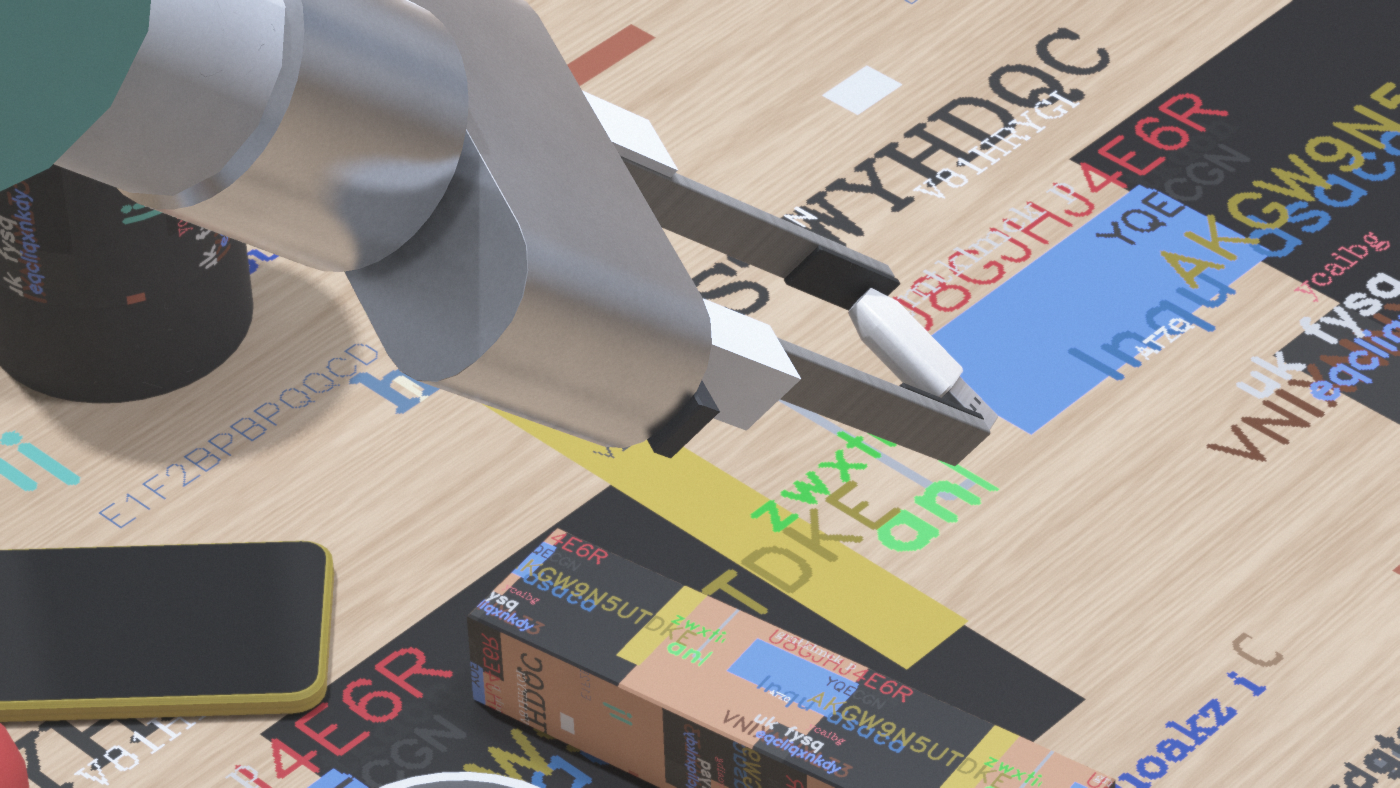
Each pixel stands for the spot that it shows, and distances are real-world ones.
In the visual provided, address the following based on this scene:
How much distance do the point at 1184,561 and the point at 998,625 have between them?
0.210 ft

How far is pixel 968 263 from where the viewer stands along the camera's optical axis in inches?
58.99

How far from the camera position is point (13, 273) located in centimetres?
143.0

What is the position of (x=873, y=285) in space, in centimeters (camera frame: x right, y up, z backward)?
(3.6, 2.3, -94.0)

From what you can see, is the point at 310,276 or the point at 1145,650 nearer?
the point at 1145,650

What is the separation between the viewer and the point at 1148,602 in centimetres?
137.3

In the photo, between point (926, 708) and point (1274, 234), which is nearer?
point (926, 708)

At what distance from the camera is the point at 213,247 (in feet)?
4.72

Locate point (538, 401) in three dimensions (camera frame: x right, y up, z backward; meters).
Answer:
(-0.028, -0.001, -0.795)

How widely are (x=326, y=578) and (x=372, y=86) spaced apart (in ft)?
2.04

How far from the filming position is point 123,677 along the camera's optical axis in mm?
1348

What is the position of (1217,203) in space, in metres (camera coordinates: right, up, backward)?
(0.174, 0.064, -1.519)

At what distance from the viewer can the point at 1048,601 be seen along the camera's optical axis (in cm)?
137.4

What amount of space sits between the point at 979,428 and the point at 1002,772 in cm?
36.8

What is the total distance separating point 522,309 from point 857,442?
2.174 ft

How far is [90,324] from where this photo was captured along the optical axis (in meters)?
1.43

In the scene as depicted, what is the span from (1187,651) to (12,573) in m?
0.36

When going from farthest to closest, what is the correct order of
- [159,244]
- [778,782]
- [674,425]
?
[159,244] > [778,782] > [674,425]

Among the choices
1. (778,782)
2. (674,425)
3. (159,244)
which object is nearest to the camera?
(674,425)

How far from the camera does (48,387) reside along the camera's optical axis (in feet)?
4.78

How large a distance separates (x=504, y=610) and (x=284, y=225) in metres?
0.56

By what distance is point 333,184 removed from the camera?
76.9cm
